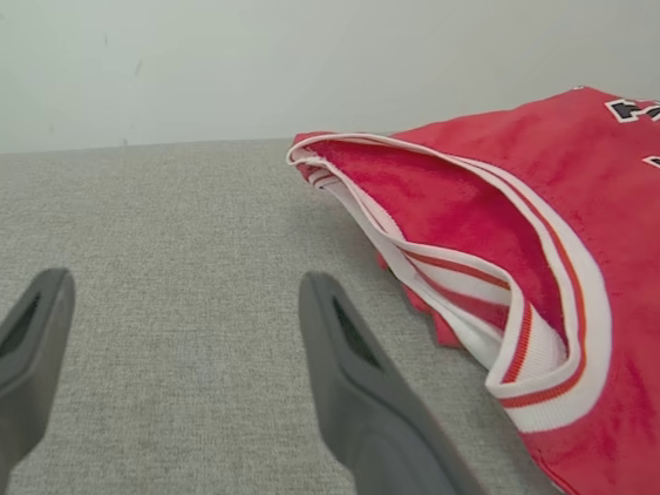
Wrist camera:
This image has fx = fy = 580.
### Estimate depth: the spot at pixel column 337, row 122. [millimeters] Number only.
745

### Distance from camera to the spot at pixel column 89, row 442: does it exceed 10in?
No

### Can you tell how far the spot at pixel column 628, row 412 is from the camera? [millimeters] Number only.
220

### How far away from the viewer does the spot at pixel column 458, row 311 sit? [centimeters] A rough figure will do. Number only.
25

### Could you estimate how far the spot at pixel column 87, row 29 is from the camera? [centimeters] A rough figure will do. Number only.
62

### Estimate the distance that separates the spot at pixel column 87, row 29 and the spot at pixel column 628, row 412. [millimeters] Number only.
629

